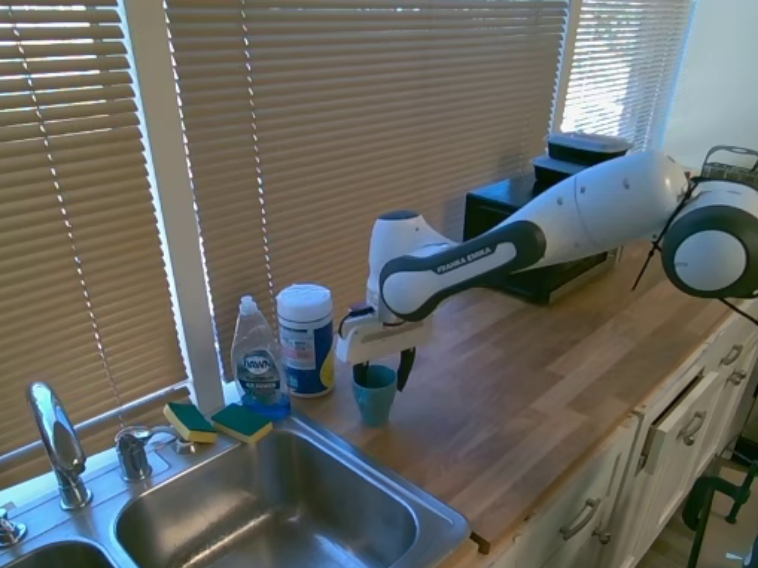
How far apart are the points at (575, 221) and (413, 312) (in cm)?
25.1
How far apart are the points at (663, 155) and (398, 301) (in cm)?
37.9
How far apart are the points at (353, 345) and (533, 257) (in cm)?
35.6
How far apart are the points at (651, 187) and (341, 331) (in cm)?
50.8
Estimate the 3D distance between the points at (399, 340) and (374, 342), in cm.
5.8
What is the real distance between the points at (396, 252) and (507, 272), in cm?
21.9
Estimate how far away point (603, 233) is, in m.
0.75
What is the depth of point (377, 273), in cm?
99.0
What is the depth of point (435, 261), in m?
0.84
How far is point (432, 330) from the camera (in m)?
1.11
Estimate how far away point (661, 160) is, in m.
0.70
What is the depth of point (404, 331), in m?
1.08
